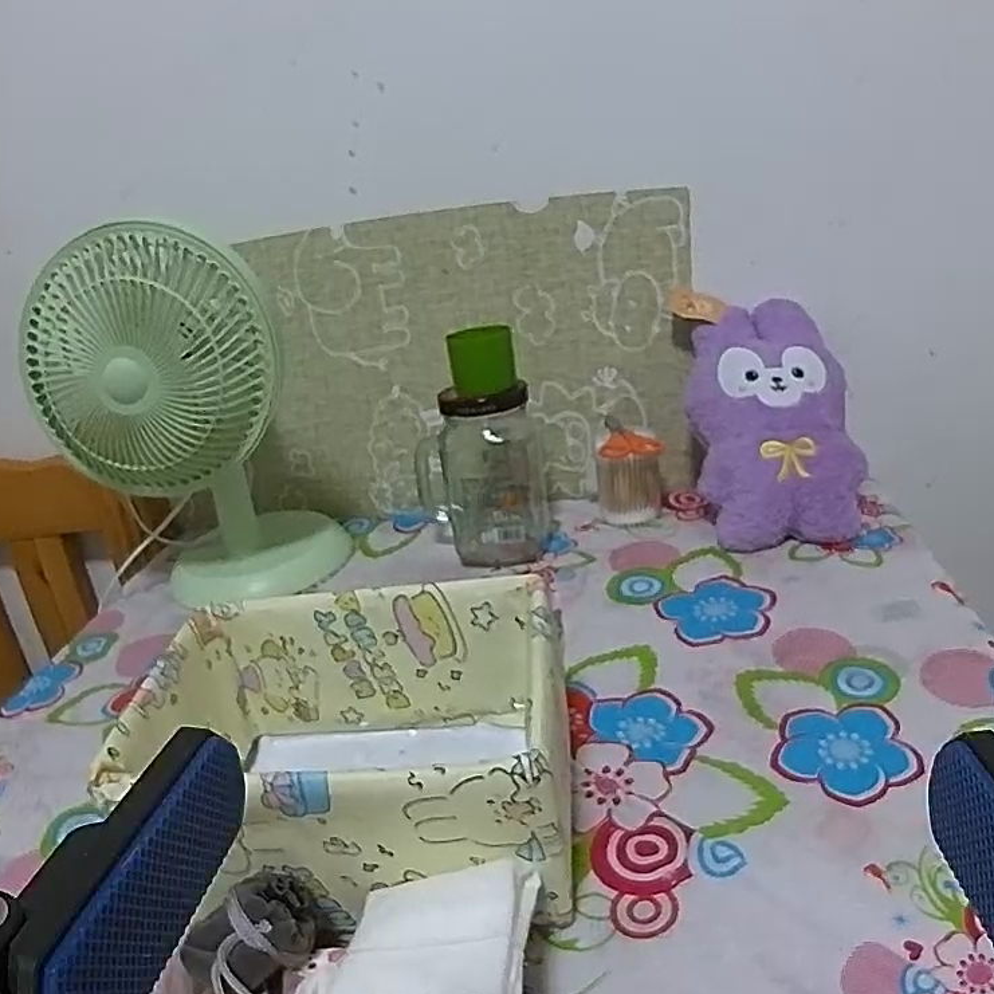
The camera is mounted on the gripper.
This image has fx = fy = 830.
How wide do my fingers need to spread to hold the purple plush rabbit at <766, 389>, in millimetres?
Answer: Looks like 119 mm.
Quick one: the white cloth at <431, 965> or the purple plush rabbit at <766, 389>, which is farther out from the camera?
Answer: The purple plush rabbit is deeper.
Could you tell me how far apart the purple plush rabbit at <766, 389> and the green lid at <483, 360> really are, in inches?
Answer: They're about 8.8 in apart.
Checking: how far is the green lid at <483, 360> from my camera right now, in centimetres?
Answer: Looks like 61.2 cm.
